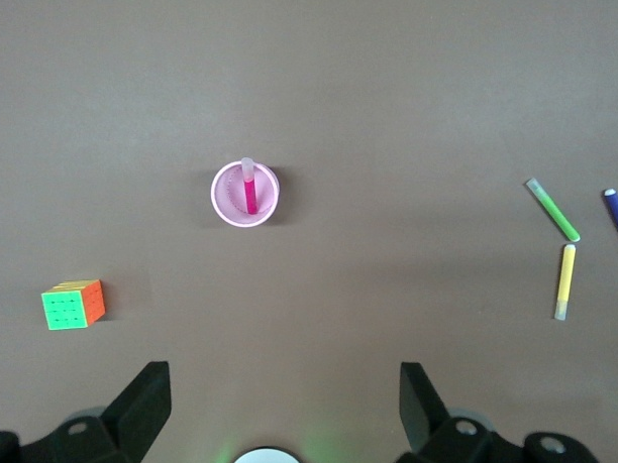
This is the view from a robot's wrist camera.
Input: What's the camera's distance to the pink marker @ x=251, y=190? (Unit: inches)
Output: approx. 22.0 in
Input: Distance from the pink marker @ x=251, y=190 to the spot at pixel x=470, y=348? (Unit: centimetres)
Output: approx. 46.4 cm
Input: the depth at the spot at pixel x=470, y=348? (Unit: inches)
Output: approx. 26.7 in
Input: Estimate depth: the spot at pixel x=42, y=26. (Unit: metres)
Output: approx. 0.577 m
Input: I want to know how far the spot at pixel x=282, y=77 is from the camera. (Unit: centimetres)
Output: approx. 59.6 cm
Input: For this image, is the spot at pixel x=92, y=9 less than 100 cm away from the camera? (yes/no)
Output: yes
